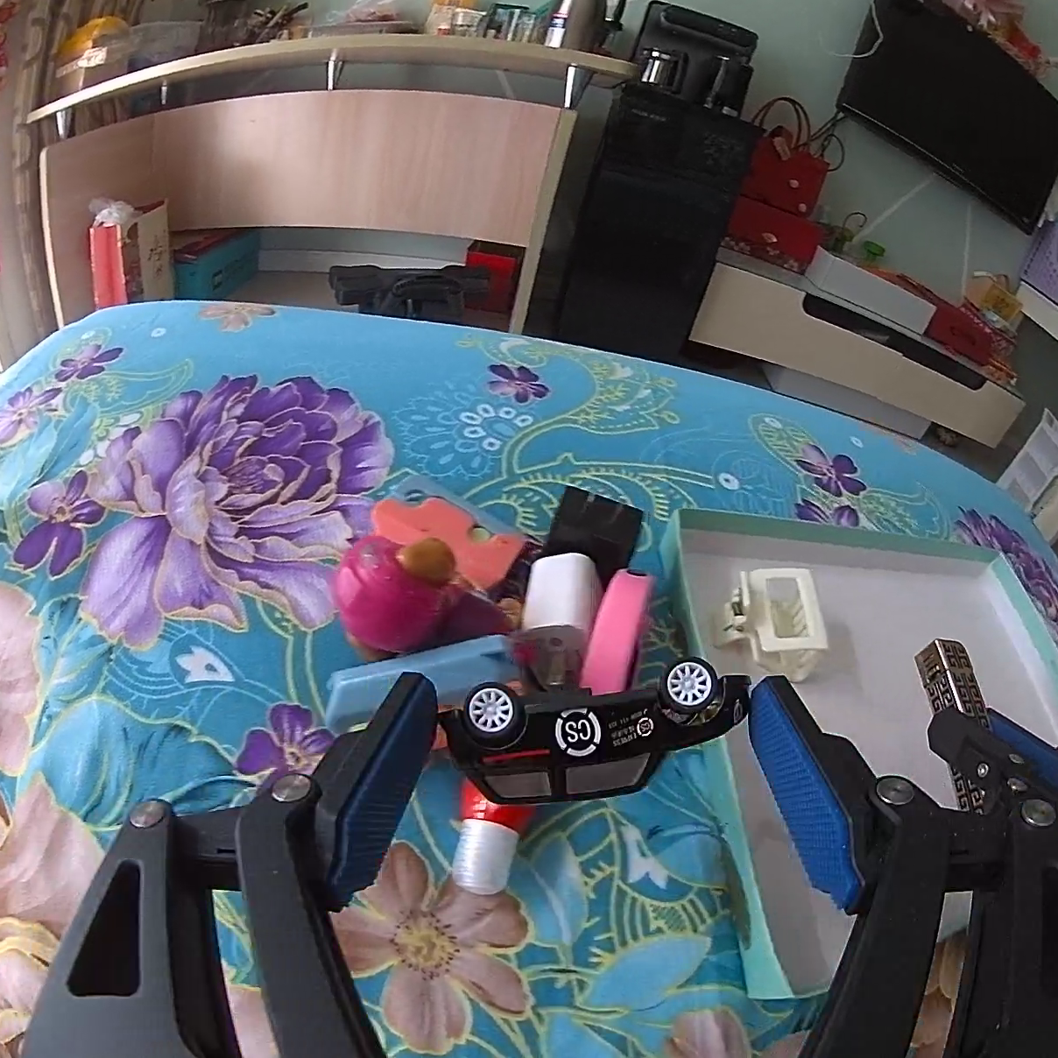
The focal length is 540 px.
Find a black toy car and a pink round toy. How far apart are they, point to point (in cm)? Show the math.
Black toy car: pixel (560, 744), depth: about 10.7 cm
Pink round toy: pixel (395, 593), depth: about 15.7 cm
Offset in the image plane: about 5.9 cm
Depth offset = 15.7 - 10.7 = 5.0 cm
Straight-line distance = sqrt(offset in the image plane^2 + depth offset^2) = sqrt(5.9^2 + 5.0^2) = 7.7 cm
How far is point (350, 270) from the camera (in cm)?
112.1
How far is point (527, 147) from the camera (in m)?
1.06
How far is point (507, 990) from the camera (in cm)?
12.7
